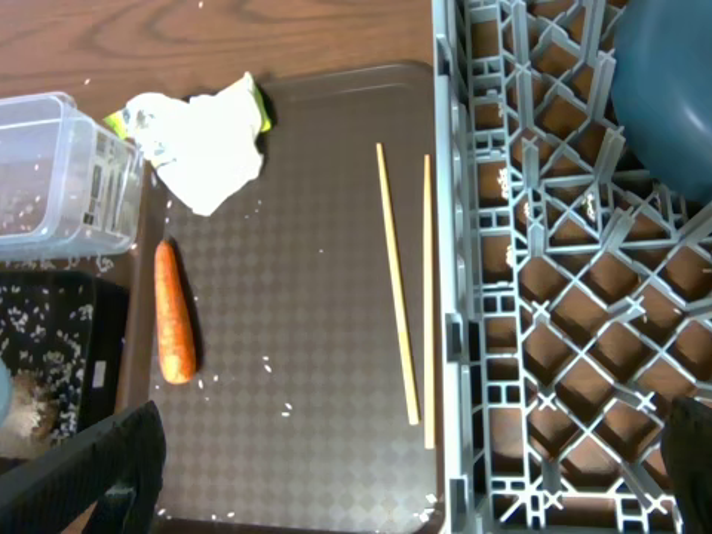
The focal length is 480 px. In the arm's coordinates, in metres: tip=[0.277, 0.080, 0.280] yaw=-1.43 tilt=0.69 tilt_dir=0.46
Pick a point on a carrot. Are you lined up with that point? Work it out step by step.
Carrot: at (175, 334)
Going straight down, the gripper lands at: (512, 390)
Gap right in the picture ≈ -0.289 m
Gap up in the picture ≈ 0.042 m
Picture right, in the arm's axes = (cos(yaw), sin(yaw)) = (cos(-1.43), sin(-1.43)) = (0.140, -0.990)
Picture up, in the arm's axes = (-sin(yaw), cos(yaw)) = (0.990, 0.140)
Move = gap right × picture right + gap up × picture up = -0.289 × (0.140, -0.990) + 0.042 × (0.990, 0.140) = (0.001, 0.292) m
Goal = tip + move = (0.277, 0.080) + (0.001, 0.292) = (0.278, 0.372) m
Distance to move = √(0.001² + 0.292²) = 0.292 m
Lined up (within 0.02 m)? 0.292 ≥ 0.02, so no
